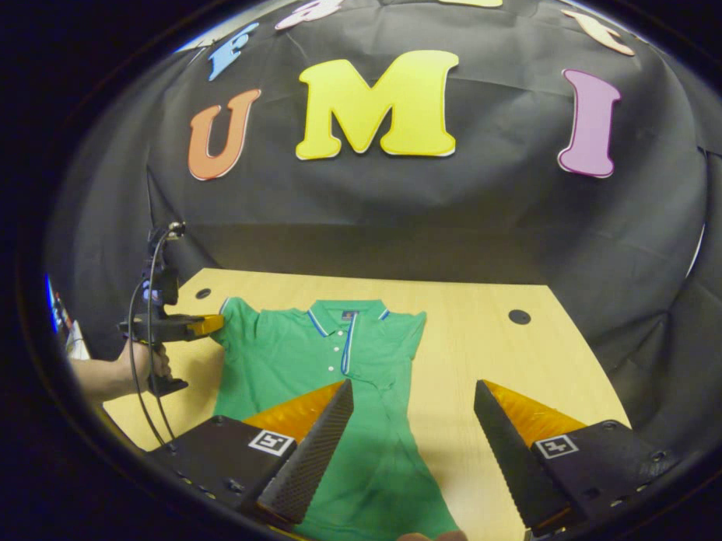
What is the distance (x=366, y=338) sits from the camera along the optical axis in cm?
45.0

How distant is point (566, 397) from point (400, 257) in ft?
1.605

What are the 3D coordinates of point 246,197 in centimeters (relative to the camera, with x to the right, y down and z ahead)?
(-31.3, -21.5, 58.4)

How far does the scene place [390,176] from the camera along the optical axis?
1.547 feet

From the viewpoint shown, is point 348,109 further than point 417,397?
Yes

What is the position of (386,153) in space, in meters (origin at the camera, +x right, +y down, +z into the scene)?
(0.039, -0.267, 0.450)

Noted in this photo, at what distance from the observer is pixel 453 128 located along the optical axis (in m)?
0.379

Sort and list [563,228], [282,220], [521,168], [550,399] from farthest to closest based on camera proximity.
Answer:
1. [282,220]
2. [563,228]
3. [521,168]
4. [550,399]

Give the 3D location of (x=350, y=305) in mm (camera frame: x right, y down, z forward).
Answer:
(-24, 87, 543)

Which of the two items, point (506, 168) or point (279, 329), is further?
point (279, 329)

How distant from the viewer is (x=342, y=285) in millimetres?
634

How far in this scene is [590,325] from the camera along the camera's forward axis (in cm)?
43.9

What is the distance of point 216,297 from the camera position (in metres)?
0.614

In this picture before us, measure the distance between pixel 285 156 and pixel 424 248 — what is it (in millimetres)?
413

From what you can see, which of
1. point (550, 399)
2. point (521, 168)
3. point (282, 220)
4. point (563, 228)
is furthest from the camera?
point (282, 220)

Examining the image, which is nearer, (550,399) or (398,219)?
(550,399)

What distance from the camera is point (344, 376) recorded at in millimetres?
373

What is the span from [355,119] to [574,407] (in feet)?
2.389

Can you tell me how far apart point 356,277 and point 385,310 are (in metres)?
0.168

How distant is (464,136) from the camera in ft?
1.248

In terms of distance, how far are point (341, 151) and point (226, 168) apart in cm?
34.9

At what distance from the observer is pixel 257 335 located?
46.9 cm

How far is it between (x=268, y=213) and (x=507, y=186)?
55.4 centimetres
